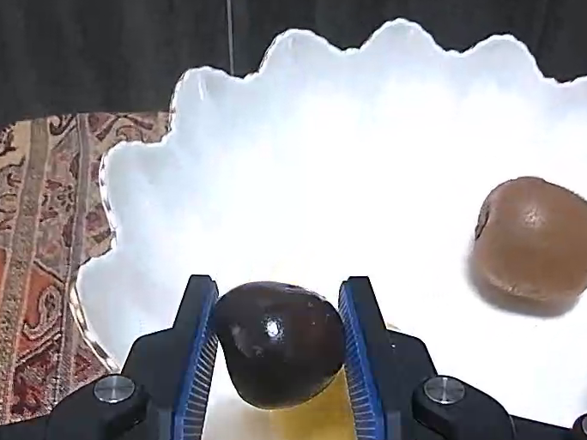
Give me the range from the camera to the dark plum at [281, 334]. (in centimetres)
10.1 centimetres.
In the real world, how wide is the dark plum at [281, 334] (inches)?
1.0 inches.
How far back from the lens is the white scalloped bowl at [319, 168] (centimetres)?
27.5 centimetres.
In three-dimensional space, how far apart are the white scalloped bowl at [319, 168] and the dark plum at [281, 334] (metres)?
0.177 metres.
